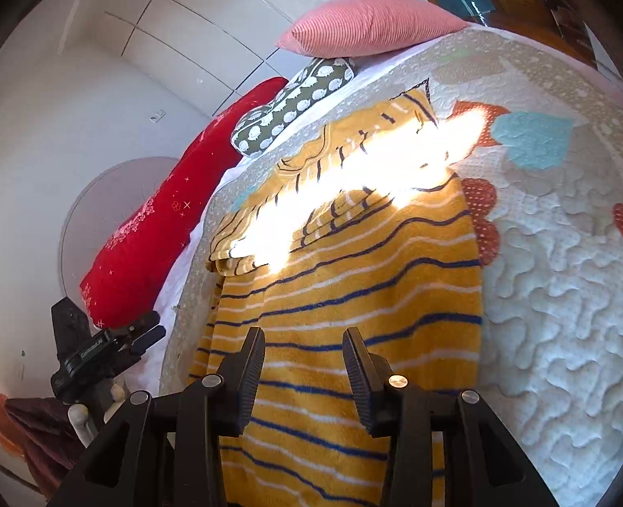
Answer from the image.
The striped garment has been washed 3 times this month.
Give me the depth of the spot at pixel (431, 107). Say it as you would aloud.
twenty-six centimetres
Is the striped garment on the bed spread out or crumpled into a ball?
Spread out
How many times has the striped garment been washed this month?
The striped garment has been washed 3 times this month.
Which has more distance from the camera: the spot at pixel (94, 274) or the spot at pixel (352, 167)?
the spot at pixel (94, 274)
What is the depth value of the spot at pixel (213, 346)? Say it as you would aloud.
twenty-eight centimetres
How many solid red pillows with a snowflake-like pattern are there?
One
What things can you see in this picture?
There is a striped garment on a quilted bed, some pillows and cushions, and black robotic grippers.
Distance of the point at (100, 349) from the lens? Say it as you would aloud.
eighteen centimetres
